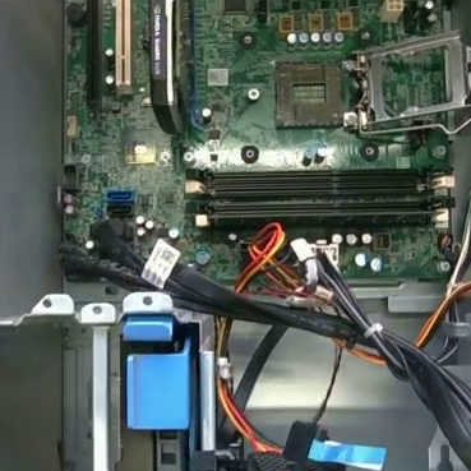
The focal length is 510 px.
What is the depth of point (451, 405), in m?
0.217
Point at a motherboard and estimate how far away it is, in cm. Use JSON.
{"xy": [243, 98], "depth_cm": 32.3}
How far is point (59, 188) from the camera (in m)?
0.308
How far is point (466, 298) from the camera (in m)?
0.286
